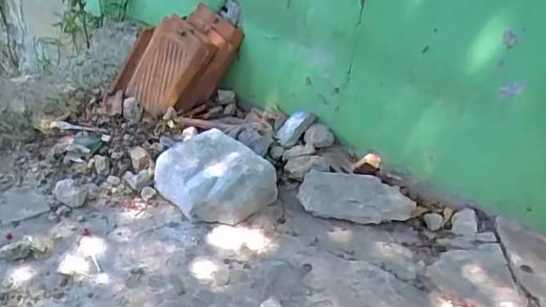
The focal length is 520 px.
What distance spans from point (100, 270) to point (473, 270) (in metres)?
0.727

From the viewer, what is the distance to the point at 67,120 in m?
1.480

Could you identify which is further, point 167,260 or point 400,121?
point 400,121

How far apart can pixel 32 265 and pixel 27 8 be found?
202.6 cm

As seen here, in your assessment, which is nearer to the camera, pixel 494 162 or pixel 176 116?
pixel 494 162

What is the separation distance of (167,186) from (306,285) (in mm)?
394

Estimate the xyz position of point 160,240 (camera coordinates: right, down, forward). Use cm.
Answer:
(-23.9, 18.5, 109.1)

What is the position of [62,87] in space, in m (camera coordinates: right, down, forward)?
(-0.641, -0.203, 1.549)

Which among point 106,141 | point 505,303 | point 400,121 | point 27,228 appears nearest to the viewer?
point 505,303

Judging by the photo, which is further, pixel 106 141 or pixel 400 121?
pixel 106 141

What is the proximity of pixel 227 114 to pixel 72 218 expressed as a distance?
1.836 feet

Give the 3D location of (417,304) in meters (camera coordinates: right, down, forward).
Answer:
(0.256, 0.271, 0.957)

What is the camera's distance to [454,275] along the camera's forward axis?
1037mm

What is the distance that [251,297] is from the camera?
3.113 ft

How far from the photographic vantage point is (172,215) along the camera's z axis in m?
1.167

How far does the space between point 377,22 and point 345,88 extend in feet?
0.638

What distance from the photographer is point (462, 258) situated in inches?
42.17

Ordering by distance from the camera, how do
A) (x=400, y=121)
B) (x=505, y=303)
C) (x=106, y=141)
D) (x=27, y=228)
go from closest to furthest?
(x=505, y=303)
(x=27, y=228)
(x=400, y=121)
(x=106, y=141)

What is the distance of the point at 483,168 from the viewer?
114.8 centimetres

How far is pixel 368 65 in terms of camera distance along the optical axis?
1.237 meters

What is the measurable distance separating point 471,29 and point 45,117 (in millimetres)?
1116

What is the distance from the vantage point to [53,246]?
104.9 cm

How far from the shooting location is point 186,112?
1.517 m
